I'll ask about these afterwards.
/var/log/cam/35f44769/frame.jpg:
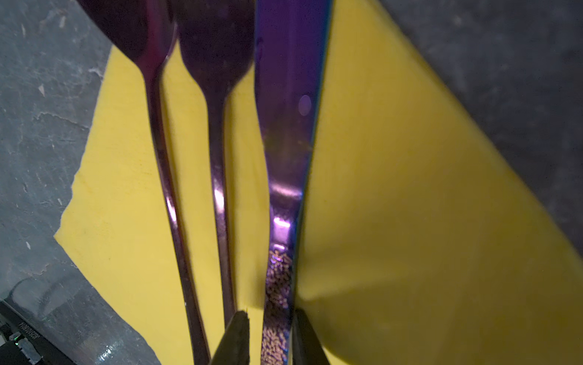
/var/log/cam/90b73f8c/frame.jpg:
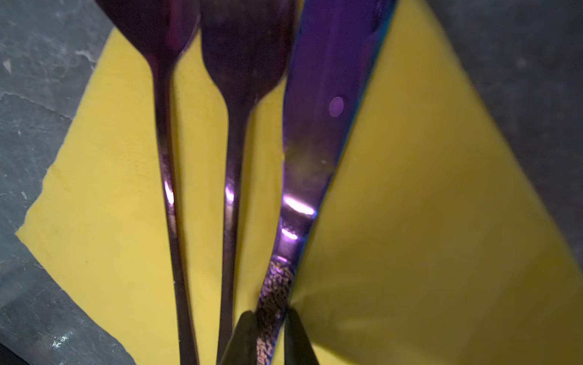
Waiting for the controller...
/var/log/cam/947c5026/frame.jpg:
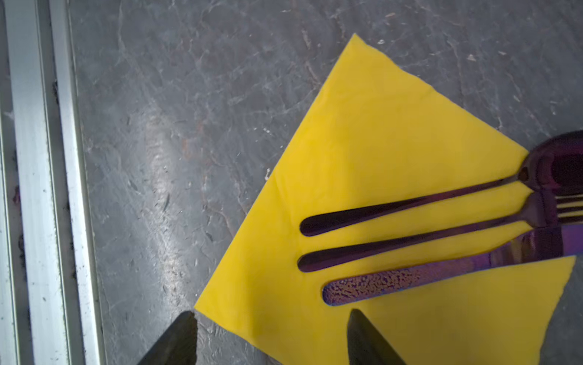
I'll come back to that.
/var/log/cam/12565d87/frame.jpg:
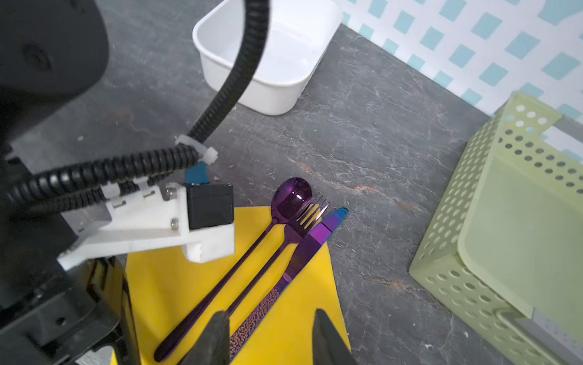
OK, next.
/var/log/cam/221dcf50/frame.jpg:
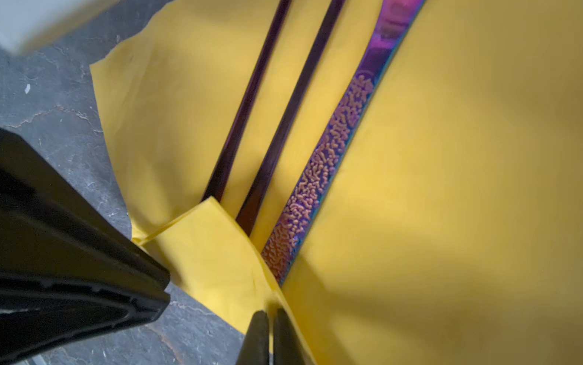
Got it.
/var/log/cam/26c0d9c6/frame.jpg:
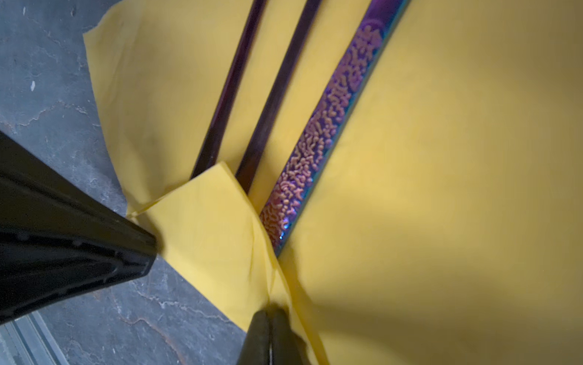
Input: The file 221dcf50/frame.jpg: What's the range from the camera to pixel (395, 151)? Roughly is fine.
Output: Somewhere near 9cm.
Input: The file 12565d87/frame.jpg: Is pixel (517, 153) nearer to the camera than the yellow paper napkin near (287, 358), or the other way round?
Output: The yellow paper napkin near (287, 358).
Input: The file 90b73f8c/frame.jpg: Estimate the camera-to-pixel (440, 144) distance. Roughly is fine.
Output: It's 6cm away.
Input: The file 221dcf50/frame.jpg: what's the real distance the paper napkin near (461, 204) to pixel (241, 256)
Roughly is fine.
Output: It's about 8cm.
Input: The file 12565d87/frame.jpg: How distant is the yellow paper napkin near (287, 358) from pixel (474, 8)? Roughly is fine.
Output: ~56cm
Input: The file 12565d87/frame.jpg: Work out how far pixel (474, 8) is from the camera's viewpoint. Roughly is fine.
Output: Around 44cm.
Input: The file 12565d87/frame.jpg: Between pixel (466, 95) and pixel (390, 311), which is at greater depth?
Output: Pixel (466, 95) is further.
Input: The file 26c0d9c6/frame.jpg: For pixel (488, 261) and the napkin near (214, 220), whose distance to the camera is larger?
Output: I think the napkin near (214, 220).
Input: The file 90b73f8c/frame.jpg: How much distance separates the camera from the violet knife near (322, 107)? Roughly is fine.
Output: 6cm or so.
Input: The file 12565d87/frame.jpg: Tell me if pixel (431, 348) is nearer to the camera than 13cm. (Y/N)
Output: N.
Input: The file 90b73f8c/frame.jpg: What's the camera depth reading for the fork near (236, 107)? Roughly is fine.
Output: Around 7cm.
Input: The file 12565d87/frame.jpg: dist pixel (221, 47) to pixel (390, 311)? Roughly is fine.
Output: I get 39cm.
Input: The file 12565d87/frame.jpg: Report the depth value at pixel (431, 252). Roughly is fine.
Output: Pixel (431, 252) sits about 26cm away.
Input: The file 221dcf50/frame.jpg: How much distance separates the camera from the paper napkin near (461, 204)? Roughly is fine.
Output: Maybe 9cm.
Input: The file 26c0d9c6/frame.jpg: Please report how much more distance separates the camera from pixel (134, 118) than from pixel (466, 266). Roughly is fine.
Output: 6cm, approximately.
